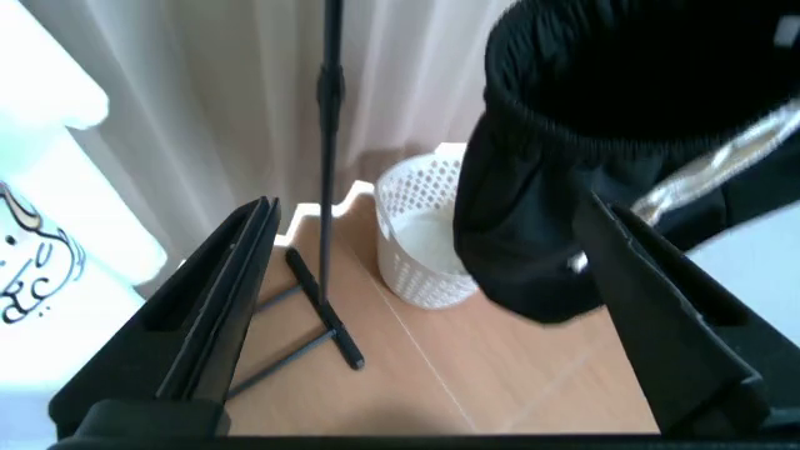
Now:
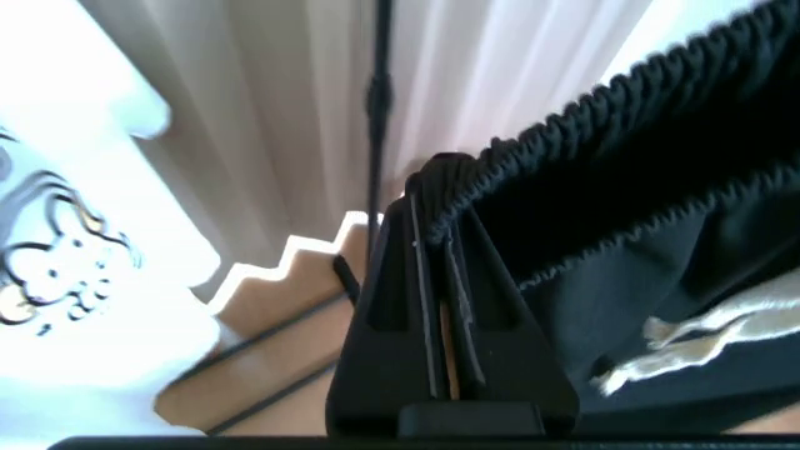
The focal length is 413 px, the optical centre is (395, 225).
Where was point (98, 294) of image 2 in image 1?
[36, 294]
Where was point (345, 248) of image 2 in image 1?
[298, 240]
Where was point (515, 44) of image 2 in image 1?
[460, 38]
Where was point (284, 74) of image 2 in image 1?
[230, 63]
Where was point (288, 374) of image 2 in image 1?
[242, 370]
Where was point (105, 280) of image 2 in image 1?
[44, 279]
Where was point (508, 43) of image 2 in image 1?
[453, 37]
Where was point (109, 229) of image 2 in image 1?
[46, 225]
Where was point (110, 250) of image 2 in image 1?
[48, 247]
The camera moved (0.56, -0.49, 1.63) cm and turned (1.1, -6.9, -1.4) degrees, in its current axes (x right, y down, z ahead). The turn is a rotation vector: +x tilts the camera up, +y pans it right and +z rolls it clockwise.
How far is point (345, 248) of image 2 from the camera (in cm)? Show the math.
Match in image 1: (298, 240)
Lens distortion: small
Corrected for the turn = (298, 240) rotated by (-1.1, 6.9, 1.4) degrees = (349, 246)
Parallax in x = 349 − 345 = 4 px, too small to triangulate
Depth by eye ≈ 130.8 cm
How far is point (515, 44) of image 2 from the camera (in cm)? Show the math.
Match in image 1: (460, 38)
Lens distortion: small
Corrected for the turn = (460, 38) rotated by (-1.1, 6.9, 1.4) degrees = (516, 45)
Parallax in x = 516 − 515 = 1 px, too small to triangulate
Depth by eye ≈ 93.6 cm
